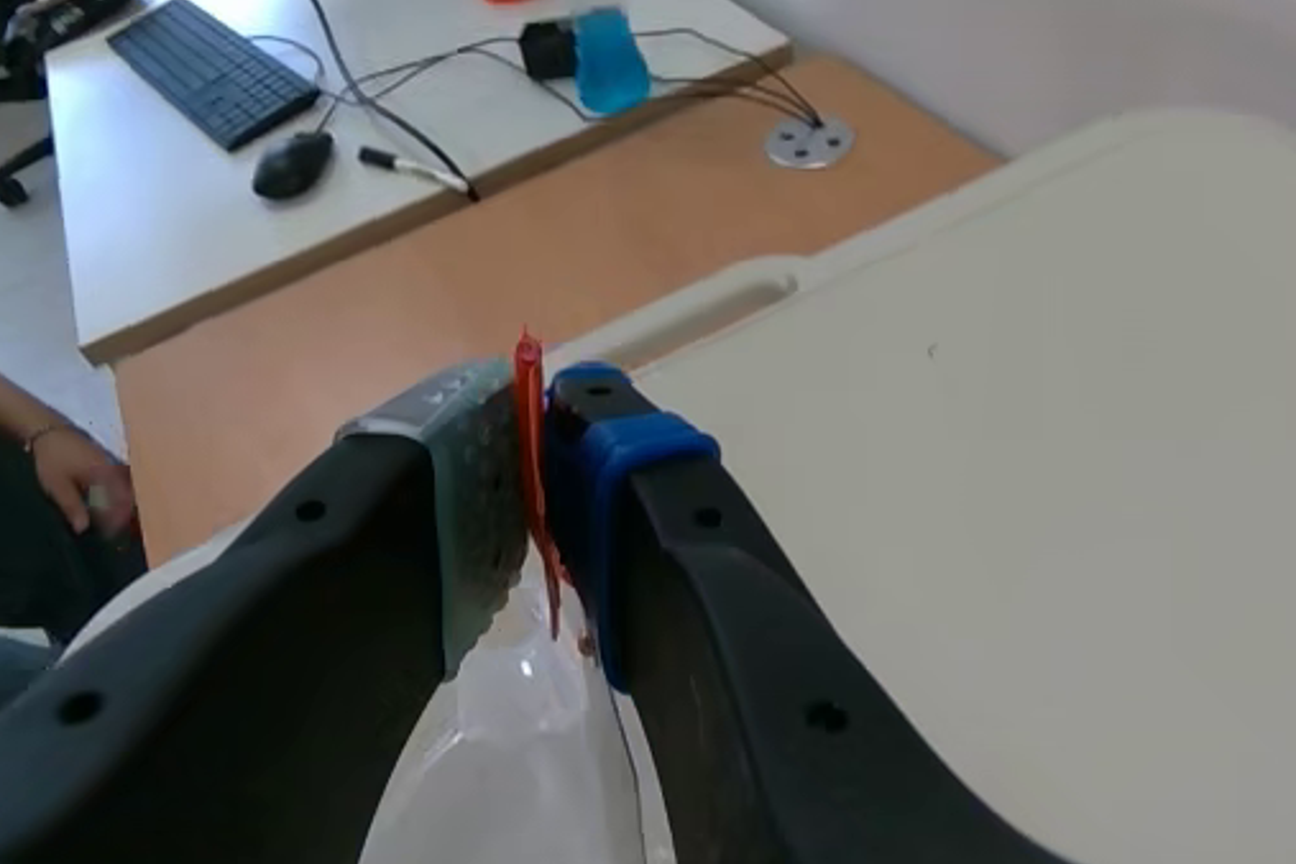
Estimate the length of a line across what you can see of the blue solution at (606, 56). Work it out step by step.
True size ≈ 9.2 cm
Opposite edges: (595, 10), (620, 112)
Size in pixels = √((620 − 595)² + (112 − 10)²) = 105 px
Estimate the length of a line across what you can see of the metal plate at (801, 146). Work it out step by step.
True size ≈ 7.2 cm
Opposite edges: (768, 143), (852, 143)
Size in pixels = 852 − 768 = 84 px
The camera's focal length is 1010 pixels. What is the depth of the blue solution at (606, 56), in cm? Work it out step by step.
Depth = focal length × true size ÷ size in pixels = 1010 × 9.2 ÷ 105 = 88.5 cm
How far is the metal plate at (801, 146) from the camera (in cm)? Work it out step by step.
Depth = focal length × true size ÷ size in pixels = 1010 × 7.2 ÷ 84 = 86.6 cm
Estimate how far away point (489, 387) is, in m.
0.12
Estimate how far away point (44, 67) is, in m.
1.27
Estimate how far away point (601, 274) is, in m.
0.79
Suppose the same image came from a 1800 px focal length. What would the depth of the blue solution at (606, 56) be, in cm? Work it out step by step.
Depth = focal length × true size ÷ size in pixels = 1800 × 9.2 ÷ 105 = 157.7 cm
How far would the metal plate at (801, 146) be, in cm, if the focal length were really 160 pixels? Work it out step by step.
Depth = focal length × true size ÷ size in pixels = 160 × 7.2 ÷ 84 = 13.7 cm
